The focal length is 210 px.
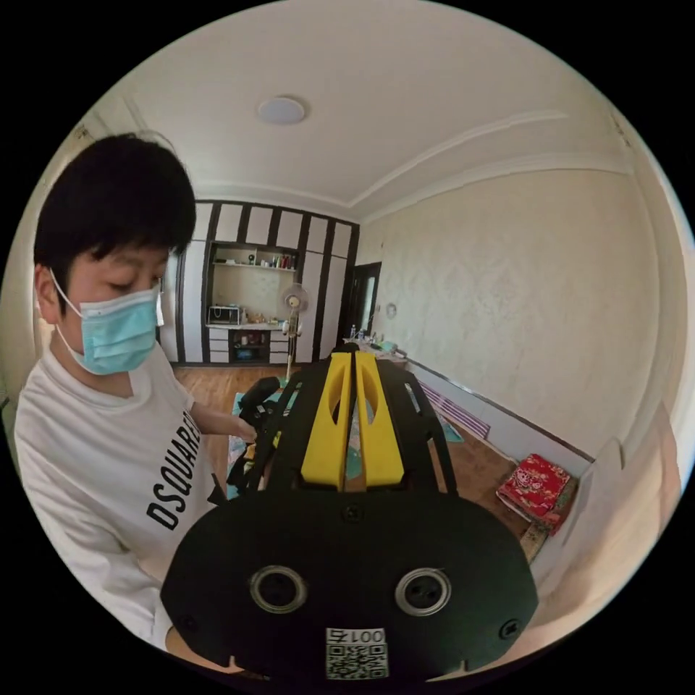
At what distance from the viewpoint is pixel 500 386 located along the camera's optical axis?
2642 millimetres

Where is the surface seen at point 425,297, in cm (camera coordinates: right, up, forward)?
(163.6, 127.6, 424.4)

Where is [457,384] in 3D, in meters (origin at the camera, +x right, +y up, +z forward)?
(1.932, -0.513, 3.405)

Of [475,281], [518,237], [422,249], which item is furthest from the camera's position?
[422,249]

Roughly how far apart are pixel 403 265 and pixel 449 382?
124.48 inches

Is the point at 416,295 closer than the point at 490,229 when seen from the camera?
No

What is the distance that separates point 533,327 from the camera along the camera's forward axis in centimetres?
216.8

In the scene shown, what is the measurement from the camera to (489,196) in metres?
2.472

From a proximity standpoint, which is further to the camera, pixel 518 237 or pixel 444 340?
pixel 444 340

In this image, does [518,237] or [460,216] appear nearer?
[518,237]

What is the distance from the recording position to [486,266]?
9.262 feet

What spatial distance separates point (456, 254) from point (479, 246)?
545 mm

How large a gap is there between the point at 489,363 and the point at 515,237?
6.698ft

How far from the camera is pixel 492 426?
8.839ft

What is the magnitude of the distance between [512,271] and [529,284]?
368mm

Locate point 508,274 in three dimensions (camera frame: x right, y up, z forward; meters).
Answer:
(2.416, 1.244, 2.463)

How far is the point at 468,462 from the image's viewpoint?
228.5cm

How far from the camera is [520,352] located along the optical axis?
236.8 cm

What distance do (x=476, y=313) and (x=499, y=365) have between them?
0.957m

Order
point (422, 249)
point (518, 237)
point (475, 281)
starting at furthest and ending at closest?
point (422, 249), point (475, 281), point (518, 237)

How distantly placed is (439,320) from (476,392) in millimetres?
1597

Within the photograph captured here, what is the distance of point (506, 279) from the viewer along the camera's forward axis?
2507mm

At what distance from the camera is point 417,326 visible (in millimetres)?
4494
